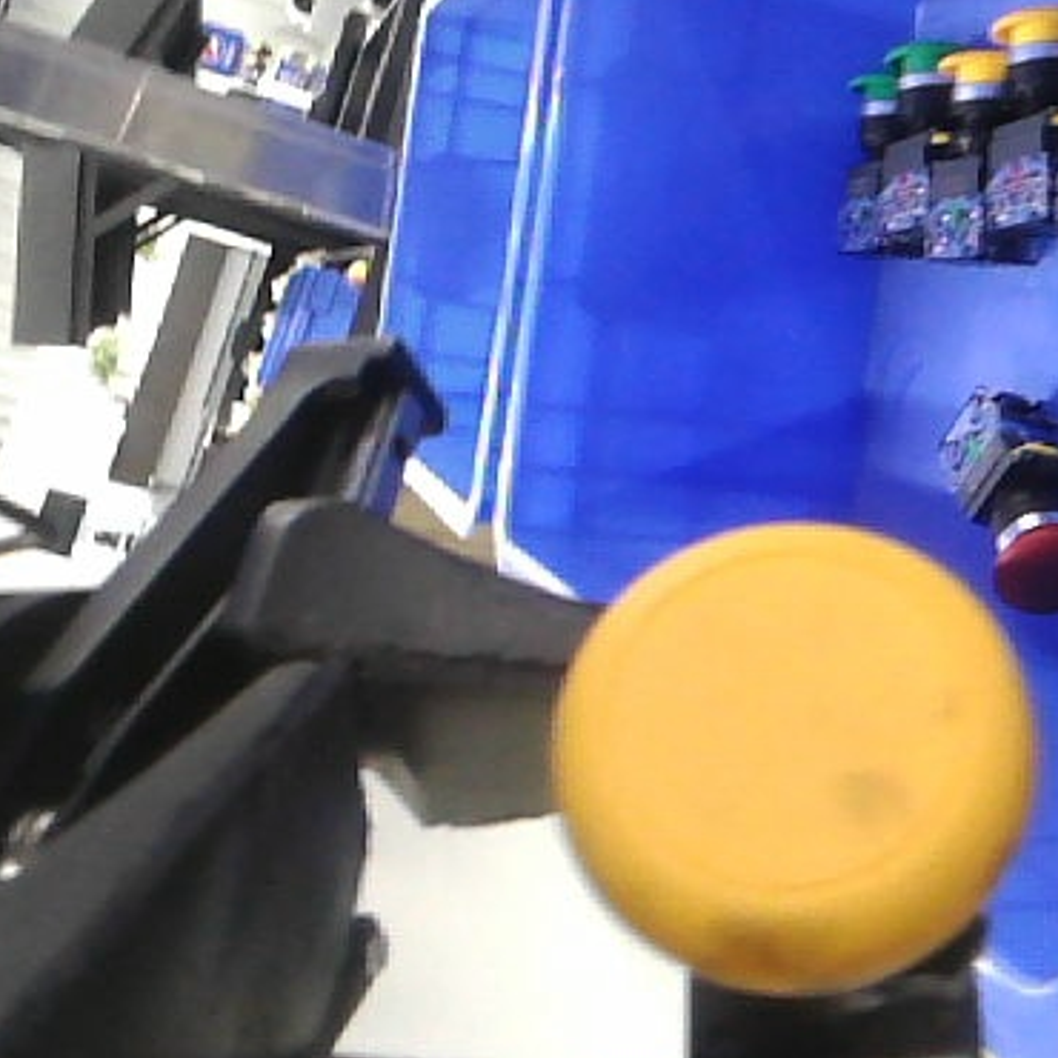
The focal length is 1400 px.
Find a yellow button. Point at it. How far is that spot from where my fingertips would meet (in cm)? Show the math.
Where the fingertips would meet: pixel (774, 750), depth: about 11.7 cm
Yellow button: pixel (799, 753), depth: about 11.4 cm
Ahead = object depth - fingertip depth = 11.4 - 11.7 = -0.3 cm
Right of the fingertips: about 0.2 cm
Down from the fingertips: about 0.0 cm
Distance = sqrt(ahead^2 + right^2 + down^2) = sqrt((-0.3)^2 + 0.2^2 + 0.0^2) = 0.4 cm
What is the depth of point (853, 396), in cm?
63.5
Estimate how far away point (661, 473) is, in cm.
60.5
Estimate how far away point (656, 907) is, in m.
0.109
